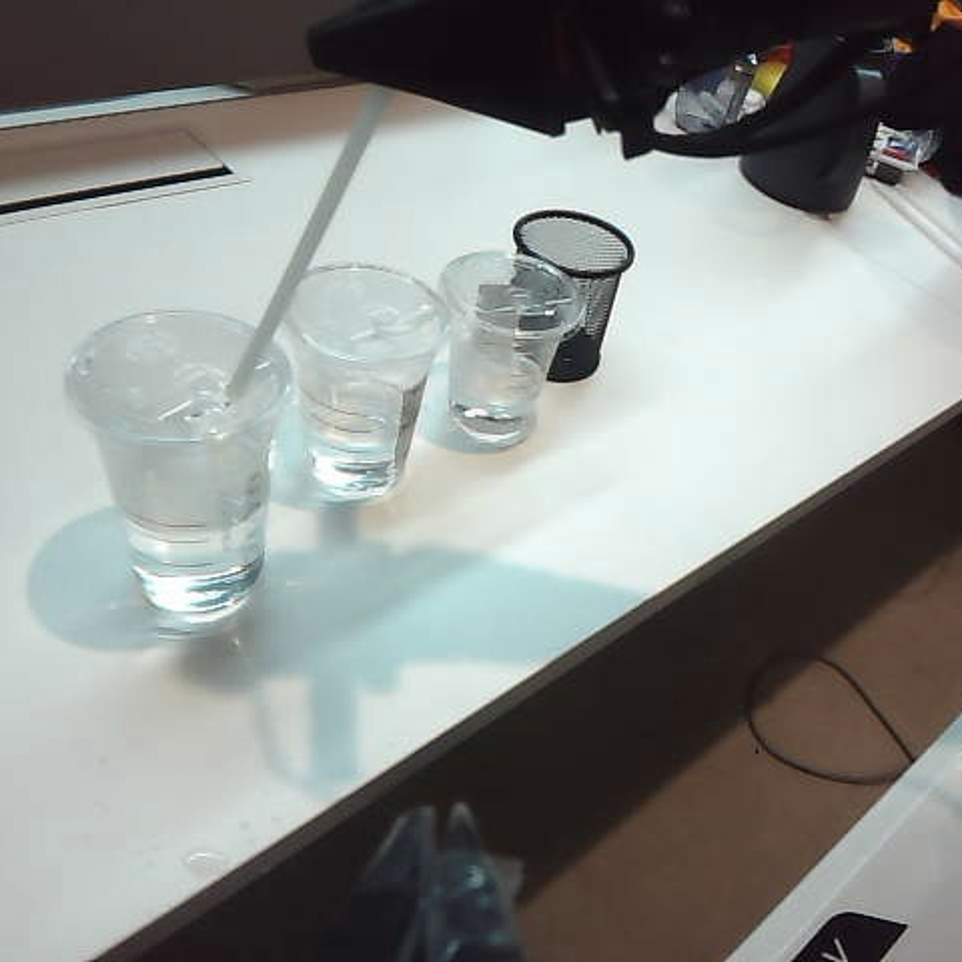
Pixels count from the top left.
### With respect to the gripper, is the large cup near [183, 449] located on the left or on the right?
For alignment with the large cup near [183, 449], the direction of travel is left.

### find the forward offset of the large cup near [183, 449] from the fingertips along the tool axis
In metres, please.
In the gripper's forward direction, the gap from the tips to the large cup near [183, 449] measures 0.283 m.

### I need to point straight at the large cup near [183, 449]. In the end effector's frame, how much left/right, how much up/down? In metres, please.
The in-plane displacement from the gripper axis to the large cup near [183, 449] amounts to 0.141 m to the left and 0.098 m down.

